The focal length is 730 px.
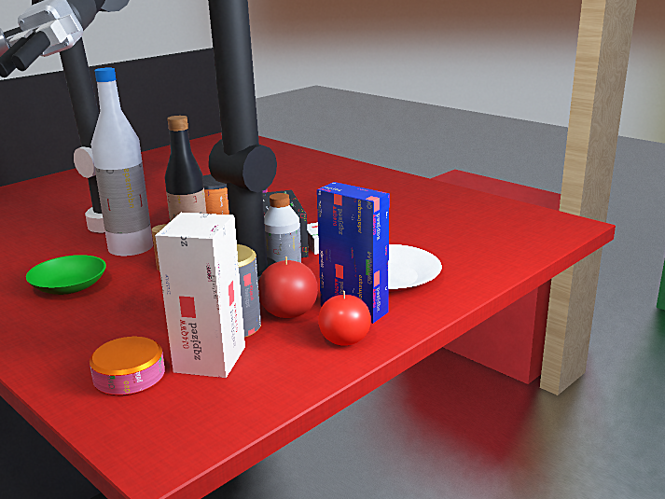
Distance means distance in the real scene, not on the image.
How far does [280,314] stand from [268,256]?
16.1 cm

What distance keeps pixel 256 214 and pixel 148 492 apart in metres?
0.448

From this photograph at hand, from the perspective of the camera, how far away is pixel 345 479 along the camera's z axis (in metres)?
2.033

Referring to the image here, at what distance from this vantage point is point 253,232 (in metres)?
1.045

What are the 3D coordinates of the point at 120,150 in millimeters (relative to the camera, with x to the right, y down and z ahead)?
(-335, -156, 1156)

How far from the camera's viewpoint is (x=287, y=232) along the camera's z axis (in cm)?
110.4

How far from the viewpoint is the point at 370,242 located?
0.946 meters

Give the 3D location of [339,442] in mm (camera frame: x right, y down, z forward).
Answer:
(22, 577, 2183)

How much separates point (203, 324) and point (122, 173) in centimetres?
42.3

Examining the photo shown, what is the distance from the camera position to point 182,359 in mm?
880

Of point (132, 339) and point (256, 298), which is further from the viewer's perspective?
point (256, 298)

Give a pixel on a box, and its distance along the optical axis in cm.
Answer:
(353,245), 96.5 cm

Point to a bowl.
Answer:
(66,274)

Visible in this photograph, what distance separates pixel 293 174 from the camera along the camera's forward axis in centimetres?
161.3

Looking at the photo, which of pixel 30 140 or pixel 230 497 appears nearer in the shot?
pixel 30 140

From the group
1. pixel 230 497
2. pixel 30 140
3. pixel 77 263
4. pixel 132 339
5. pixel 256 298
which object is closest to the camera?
pixel 132 339

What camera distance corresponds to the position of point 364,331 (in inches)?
36.24

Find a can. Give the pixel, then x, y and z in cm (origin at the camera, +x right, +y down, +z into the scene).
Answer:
[127, 366], at (-23.7, 13.5, 84.2)

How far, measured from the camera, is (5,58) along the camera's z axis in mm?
753

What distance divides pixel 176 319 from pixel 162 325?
0.498 feet

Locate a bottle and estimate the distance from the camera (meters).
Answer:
(119, 173), 1.169 meters
